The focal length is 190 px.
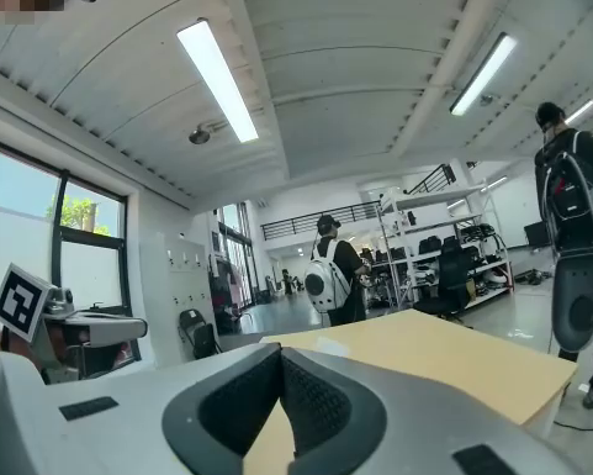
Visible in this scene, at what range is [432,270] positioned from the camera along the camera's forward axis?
2206 millimetres

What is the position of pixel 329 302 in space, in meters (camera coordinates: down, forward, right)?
(0.523, 1.435, 0.273)

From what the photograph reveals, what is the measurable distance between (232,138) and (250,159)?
0.508 meters

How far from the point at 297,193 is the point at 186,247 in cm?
362.7

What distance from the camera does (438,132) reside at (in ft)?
8.088

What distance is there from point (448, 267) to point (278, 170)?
2739mm

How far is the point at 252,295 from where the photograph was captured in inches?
174.00

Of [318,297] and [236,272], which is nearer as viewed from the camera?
[318,297]

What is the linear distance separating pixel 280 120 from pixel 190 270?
6.894 feet

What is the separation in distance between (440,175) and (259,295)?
7202 millimetres

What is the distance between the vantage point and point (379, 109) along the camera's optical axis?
1.989m

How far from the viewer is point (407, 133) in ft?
7.686

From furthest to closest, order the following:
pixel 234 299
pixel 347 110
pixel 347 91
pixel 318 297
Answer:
pixel 234 299, pixel 347 110, pixel 347 91, pixel 318 297

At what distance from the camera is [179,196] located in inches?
108.35

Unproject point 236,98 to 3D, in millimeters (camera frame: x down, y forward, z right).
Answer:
(-1076, 1225, -443)

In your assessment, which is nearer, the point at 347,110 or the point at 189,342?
the point at 189,342

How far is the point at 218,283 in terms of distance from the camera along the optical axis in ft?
10.293

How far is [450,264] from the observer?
6.066 ft

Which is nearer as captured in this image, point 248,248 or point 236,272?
point 236,272

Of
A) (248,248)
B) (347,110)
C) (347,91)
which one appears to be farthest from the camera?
(248,248)

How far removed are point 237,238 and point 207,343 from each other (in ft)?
9.447

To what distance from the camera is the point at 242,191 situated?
2.990 metres

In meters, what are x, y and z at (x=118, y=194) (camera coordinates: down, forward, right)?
(-0.622, 1.832, -2.286)
